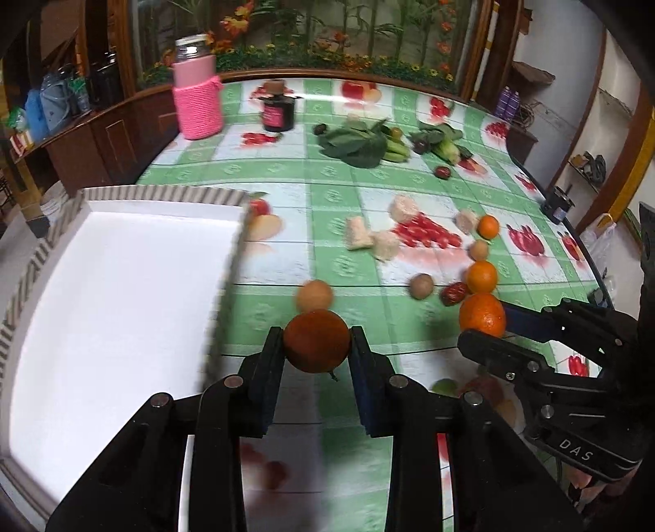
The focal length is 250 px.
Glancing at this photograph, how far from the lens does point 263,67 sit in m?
0.891

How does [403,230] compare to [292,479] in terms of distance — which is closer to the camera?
[292,479]

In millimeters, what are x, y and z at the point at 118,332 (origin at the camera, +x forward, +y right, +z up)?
(149, -155, -51)

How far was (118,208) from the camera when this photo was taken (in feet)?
0.704

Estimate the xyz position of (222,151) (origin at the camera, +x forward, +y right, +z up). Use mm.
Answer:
(329, -138, 174)

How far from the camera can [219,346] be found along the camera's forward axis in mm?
157

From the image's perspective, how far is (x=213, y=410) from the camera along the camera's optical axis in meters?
0.062

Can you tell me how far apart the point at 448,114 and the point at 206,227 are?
582 mm

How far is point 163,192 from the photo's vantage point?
20.8 centimetres

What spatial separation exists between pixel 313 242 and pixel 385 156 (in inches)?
8.02

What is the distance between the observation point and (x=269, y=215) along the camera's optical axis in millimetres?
249

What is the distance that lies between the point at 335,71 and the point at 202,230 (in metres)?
1.148

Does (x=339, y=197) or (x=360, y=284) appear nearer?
(x=360, y=284)

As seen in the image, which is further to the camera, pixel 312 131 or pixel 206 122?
pixel 312 131

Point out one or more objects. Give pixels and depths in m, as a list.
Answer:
- bench (327, 196): 0.273 m
- white tray (102, 286): 0.168 m
- brown fruit (314, 295): 0.173 m

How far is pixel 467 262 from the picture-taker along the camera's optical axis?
0.766 ft

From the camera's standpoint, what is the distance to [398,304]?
0.198m

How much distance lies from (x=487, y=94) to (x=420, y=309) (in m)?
1.696
